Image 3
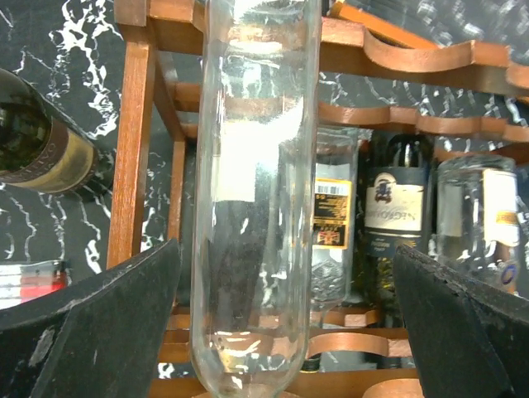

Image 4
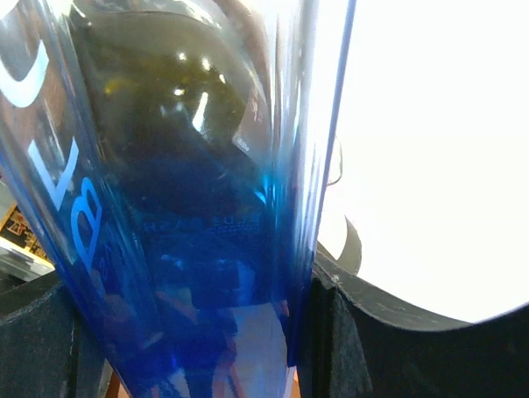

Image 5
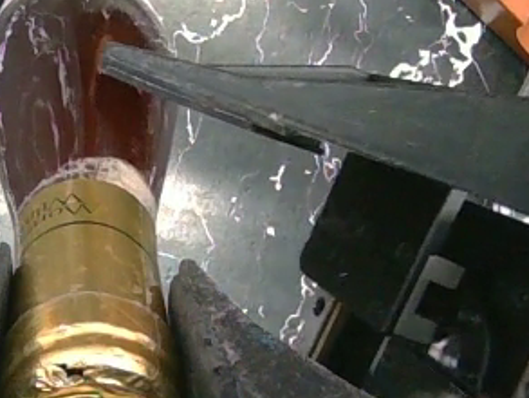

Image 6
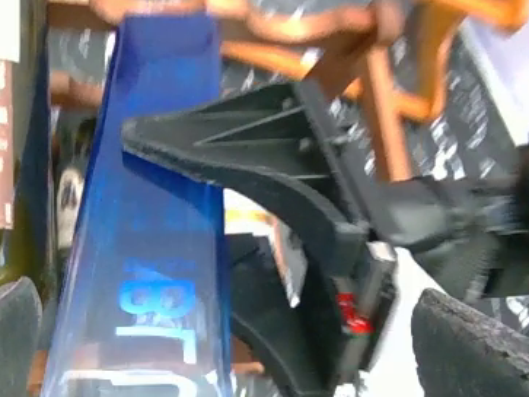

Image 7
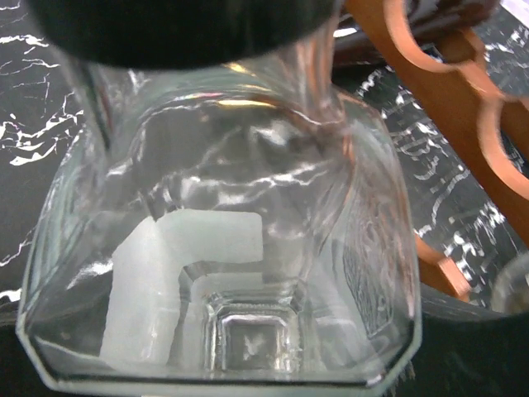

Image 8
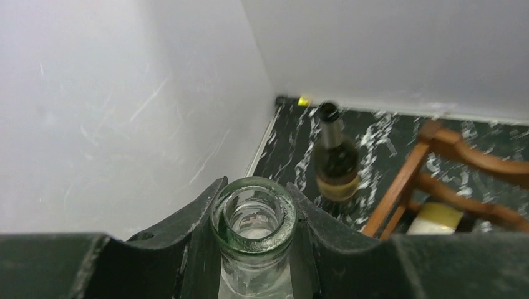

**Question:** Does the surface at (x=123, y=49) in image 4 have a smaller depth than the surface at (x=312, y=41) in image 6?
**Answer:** Yes

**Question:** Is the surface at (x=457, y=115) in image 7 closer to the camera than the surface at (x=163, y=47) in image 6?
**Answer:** Yes

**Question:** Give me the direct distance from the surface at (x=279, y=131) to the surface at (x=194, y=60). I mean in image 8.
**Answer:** 0.307m

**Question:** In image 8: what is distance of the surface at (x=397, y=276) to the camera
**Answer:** 0.035m

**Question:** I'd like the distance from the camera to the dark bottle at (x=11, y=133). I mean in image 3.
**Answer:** 0.237m

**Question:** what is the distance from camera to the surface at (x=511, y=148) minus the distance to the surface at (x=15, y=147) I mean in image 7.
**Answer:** 0.101m

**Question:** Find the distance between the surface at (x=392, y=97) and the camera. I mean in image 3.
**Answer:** 0.482m

